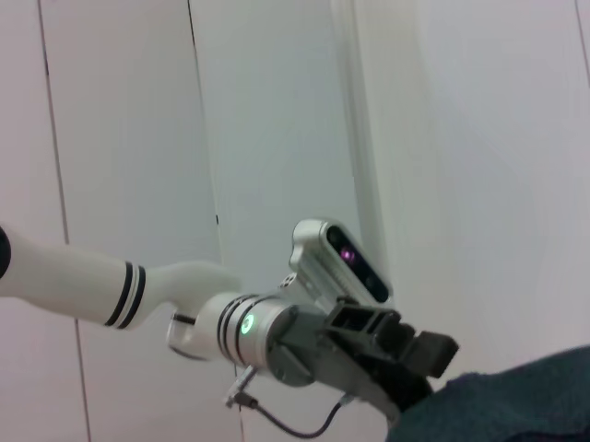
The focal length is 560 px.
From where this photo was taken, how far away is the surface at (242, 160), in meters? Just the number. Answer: 1.37
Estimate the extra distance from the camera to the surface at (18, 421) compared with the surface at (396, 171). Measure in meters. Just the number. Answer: 0.23
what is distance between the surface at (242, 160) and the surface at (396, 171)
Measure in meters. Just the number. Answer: 0.40
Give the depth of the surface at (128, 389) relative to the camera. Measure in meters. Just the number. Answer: 1.44
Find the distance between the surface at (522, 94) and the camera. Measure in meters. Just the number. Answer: 0.73
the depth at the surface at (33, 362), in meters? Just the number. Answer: 1.40
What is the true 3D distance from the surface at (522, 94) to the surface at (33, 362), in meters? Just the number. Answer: 1.27
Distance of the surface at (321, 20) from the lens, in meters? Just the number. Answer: 1.35
